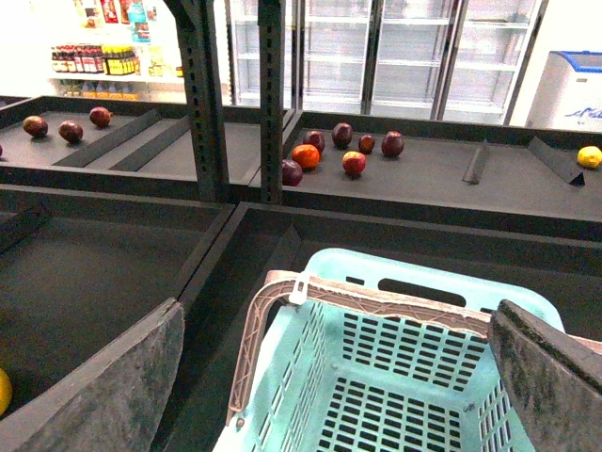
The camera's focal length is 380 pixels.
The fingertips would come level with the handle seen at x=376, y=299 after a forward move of 0.123m.
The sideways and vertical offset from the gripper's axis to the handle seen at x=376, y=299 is 0.044m to the right and 0.101m down.
